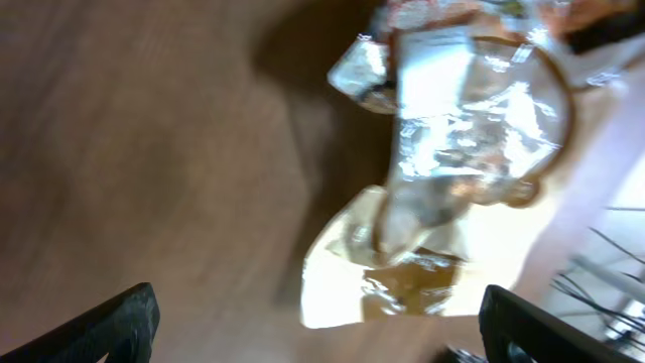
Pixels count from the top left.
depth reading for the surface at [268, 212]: 20.1cm
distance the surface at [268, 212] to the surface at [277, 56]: 9.0cm
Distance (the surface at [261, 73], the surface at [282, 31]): 2.4cm
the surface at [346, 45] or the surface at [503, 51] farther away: the surface at [346, 45]
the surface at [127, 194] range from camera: 17.7cm
